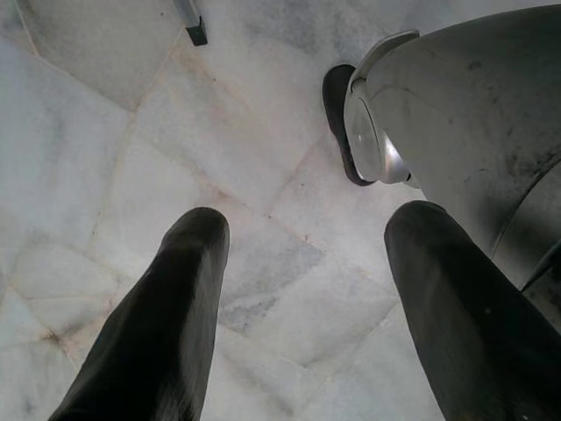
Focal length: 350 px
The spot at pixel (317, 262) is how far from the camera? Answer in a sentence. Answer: The estimated depth of the spot at pixel (317, 262) from the camera is 62.9 centimeters.
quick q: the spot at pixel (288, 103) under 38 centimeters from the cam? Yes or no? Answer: No.
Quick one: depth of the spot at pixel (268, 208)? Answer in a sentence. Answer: The scene depth at the spot at pixel (268, 208) is 59.3 centimeters.
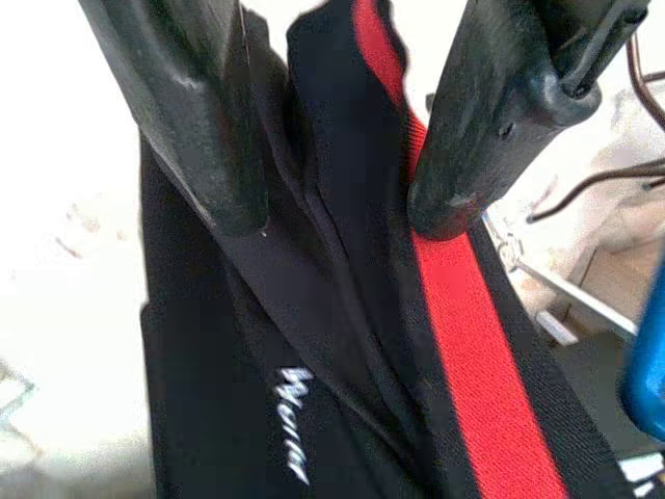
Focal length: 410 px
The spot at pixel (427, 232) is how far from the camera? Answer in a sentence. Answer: The estimated depth of the spot at pixel (427, 232) from the camera is 9.2 centimeters.
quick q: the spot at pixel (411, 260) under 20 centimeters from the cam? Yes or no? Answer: Yes.
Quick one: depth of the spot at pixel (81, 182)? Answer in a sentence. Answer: The scene depth at the spot at pixel (81, 182) is 76.2 centimeters.
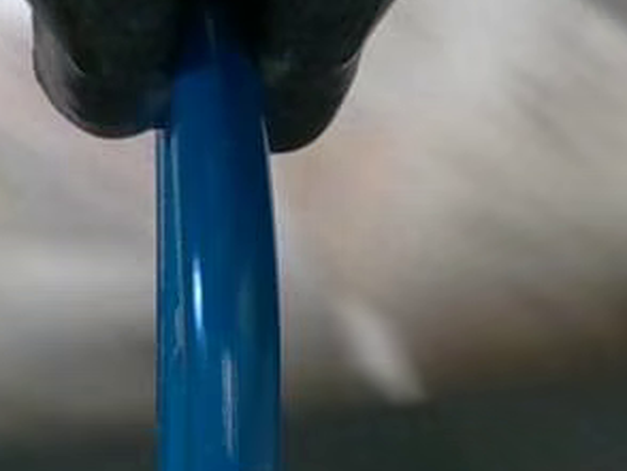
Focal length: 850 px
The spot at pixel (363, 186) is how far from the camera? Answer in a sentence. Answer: The estimated depth of the spot at pixel (363, 186) from the camera is 90.8 centimeters.
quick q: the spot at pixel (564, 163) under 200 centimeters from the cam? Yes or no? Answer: Yes.
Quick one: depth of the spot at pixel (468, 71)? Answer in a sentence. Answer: The scene depth at the spot at pixel (468, 71) is 86.3 centimeters.
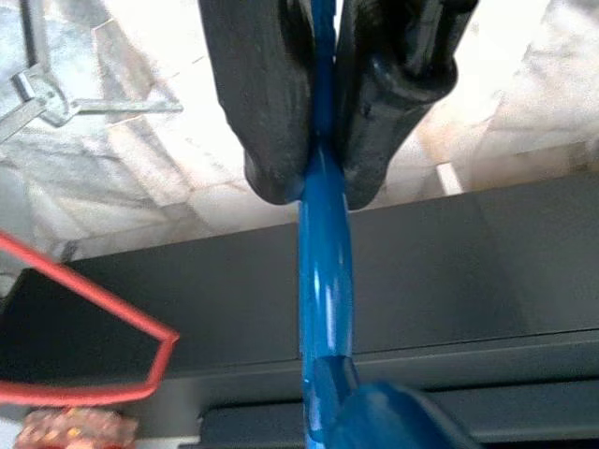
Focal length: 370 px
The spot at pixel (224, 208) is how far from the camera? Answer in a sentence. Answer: The estimated depth of the spot at pixel (224, 208) from the camera is 110.9 centimeters.
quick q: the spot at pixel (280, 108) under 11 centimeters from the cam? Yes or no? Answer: Yes.
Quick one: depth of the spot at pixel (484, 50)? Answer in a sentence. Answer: The scene depth at the spot at pixel (484, 50) is 77.7 centimeters.
